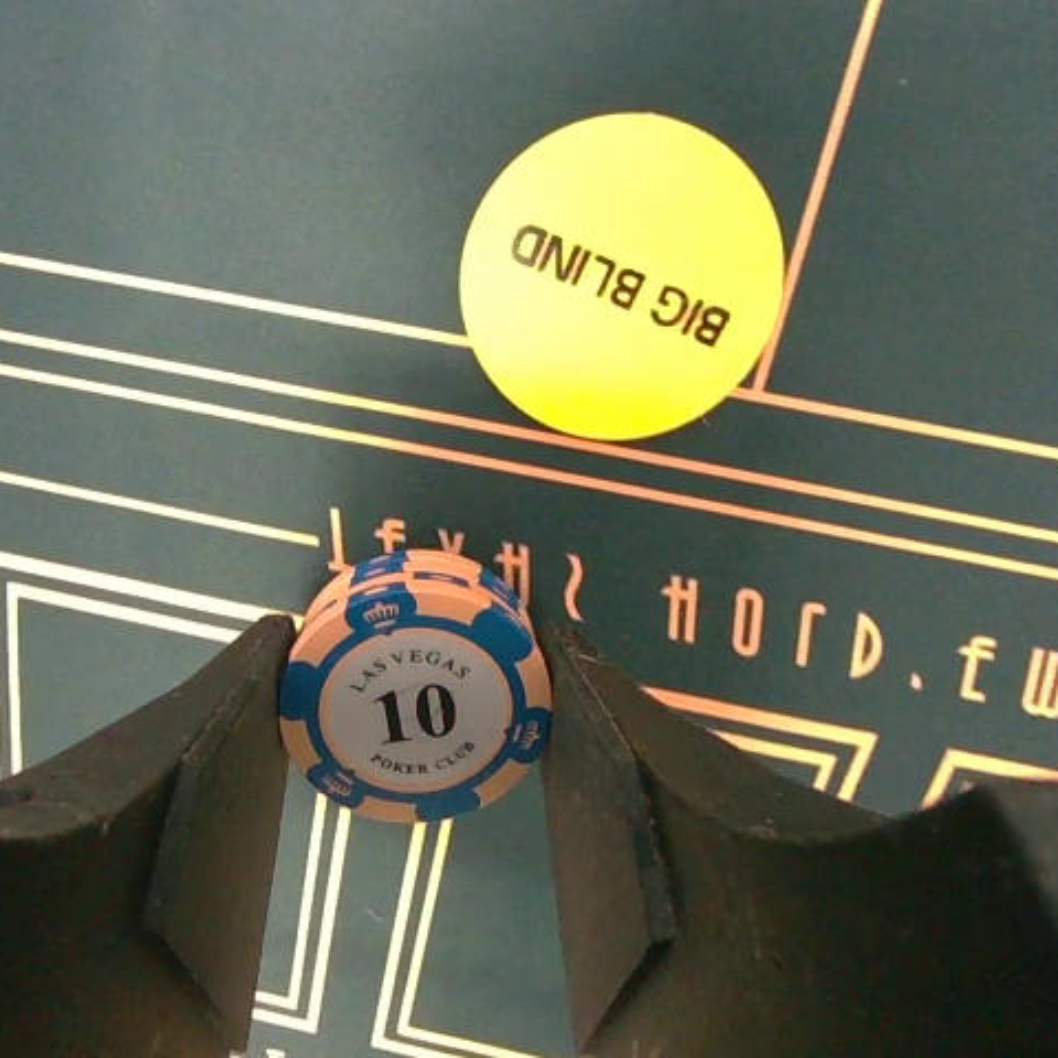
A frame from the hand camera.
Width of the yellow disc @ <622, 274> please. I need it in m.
0.048
